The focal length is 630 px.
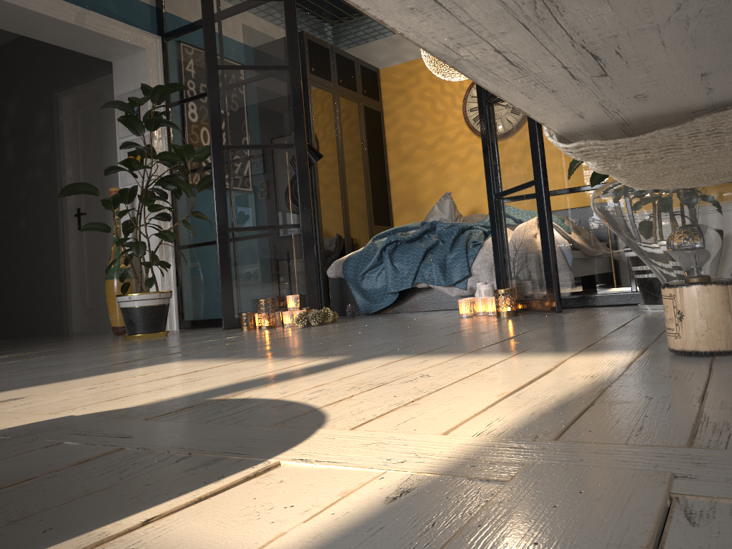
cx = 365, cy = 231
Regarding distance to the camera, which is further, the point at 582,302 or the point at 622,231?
the point at 582,302

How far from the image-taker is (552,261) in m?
3.04

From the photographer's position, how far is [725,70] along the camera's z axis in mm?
457

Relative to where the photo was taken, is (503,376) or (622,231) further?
(622,231)

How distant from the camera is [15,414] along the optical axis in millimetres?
1411

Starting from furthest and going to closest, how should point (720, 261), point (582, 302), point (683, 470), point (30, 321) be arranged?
point (30, 321) > point (582, 302) > point (720, 261) > point (683, 470)

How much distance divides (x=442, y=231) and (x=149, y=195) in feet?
6.67

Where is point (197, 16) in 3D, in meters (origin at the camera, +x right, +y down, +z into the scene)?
(-1.32, -1.68, 4.95)

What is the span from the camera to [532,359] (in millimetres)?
1585

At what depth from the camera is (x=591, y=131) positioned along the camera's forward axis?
63 centimetres

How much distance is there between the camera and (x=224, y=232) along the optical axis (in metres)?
4.16

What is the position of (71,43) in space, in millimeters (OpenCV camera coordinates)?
(-2234, -1419, 4791)

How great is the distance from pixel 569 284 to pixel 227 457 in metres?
2.86

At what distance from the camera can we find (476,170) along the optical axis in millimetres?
6539

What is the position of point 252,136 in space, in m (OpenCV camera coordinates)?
(-0.77, -0.64, 4.28)

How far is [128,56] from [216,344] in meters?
3.14

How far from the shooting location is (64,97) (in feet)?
19.8

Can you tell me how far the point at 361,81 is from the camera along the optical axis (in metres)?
6.75

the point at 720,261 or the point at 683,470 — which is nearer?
the point at 683,470

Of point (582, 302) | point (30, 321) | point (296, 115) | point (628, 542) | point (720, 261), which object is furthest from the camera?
point (30, 321)

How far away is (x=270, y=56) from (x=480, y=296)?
2.20 meters

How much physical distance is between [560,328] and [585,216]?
1.23 meters

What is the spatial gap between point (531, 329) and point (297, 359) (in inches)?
36.5
